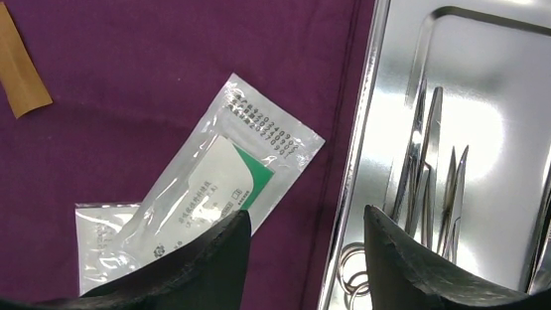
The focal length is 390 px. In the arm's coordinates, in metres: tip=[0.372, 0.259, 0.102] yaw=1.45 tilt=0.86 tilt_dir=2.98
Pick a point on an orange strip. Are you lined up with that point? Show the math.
Orange strip: pixel (27, 94)
Spot straight below the gripper: (304, 200)
Gap right in the picture ≈ -0.145 m
Gap up in the picture ≈ 0.058 m
Picture right, in the arm's axes = (cos(yaw), sin(yaw)) = (cos(1.45), sin(1.45)) = (0.121, 0.993)
Picture up, in the arm's axes = (-sin(yaw), cos(yaw)) = (-0.993, 0.121)
Move = gap right * picture right + gap up * picture up = -0.145 * (0.121, 0.993) + 0.058 * (-0.993, 0.121) = (-0.075, -0.137) m
Target = tip + move = (0.372, 0.259) + (-0.075, -0.137) = (0.297, 0.122) m
Length of the move = sqrt((-0.075)^2 + (-0.137)^2) = 0.156 m
Lined up (within 0.02 m)? 0.156 >= 0.02, so no
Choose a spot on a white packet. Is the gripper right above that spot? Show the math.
White packet: pixel (245, 152)
Spot straight below the gripper: (304, 200)
Gap right in the picture ≈ -0.031 m
Gap up in the picture ≈ 0.026 m
Picture right, in the arm's axes = (cos(yaw), sin(yaw)) = (cos(1.45), sin(1.45)) = (0.121, 0.993)
Picture up, in the arm's axes = (-sin(yaw), cos(yaw)) = (-0.993, 0.121)
Move = gap right * picture right + gap up * picture up = -0.031 * (0.121, 0.993) + 0.026 * (-0.993, 0.121) = (-0.030, -0.028) m
Target = tip + move = (0.372, 0.259) + (-0.030, -0.028) = (0.342, 0.231) m
Length of the move = sqrt((-0.030)^2 + (-0.028)^2) = 0.041 m
Lined up (within 0.02 m)? 0.041 >= 0.02, so no
